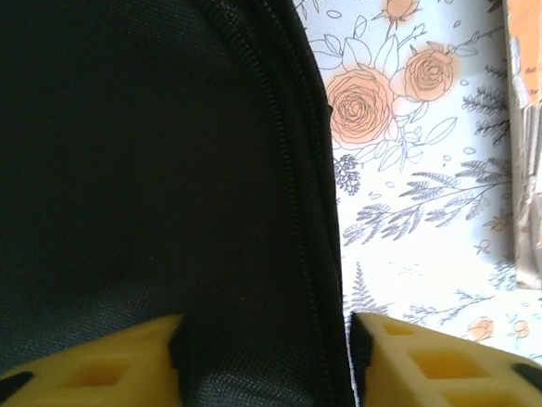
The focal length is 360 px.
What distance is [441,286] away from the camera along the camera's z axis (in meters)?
0.220

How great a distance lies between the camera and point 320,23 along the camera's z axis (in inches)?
7.05

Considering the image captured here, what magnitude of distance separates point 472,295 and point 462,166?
0.267 feet

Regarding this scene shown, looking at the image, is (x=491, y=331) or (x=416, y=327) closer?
(x=416, y=327)

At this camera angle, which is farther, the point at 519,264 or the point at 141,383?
the point at 519,264

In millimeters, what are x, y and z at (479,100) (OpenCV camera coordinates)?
(113, -56, 195)

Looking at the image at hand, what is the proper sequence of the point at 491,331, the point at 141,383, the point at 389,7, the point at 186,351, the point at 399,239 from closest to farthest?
the point at 141,383 → the point at 186,351 → the point at 389,7 → the point at 399,239 → the point at 491,331

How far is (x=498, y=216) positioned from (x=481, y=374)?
177mm

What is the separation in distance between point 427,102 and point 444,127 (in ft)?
0.056

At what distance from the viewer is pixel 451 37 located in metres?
0.186

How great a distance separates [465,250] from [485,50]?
0.112 m

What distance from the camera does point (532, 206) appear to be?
0.184 m

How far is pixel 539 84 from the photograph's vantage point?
16.9 cm

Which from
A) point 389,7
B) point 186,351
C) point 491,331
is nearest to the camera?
point 186,351

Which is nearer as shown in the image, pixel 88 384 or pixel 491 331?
pixel 88 384

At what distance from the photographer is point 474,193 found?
8.16 inches

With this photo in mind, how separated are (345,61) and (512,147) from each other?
0.315 ft

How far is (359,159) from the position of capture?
197 mm

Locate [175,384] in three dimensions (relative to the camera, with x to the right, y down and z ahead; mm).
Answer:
(-22, 42, 84)

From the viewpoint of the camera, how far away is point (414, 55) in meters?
0.186

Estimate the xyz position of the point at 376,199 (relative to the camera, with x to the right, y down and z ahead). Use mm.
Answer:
(59, -2, 203)

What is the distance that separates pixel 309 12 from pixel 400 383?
0.558 ft

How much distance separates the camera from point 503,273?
221 mm
